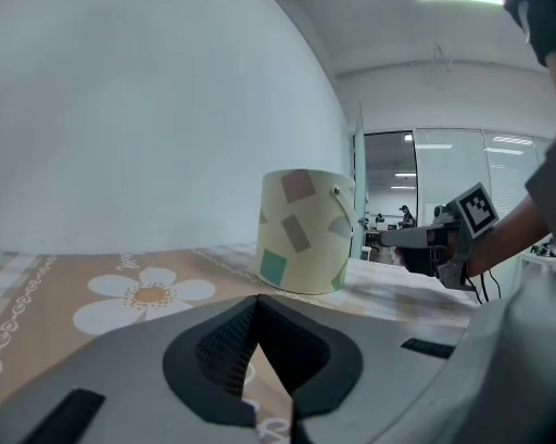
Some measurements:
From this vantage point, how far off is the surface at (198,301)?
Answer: 17.6 cm
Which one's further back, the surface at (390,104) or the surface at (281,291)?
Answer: the surface at (390,104)
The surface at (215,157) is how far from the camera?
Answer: 44.7 cm
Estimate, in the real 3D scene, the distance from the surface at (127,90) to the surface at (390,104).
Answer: 289.5 cm
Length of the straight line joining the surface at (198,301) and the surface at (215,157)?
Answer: 40.9 cm
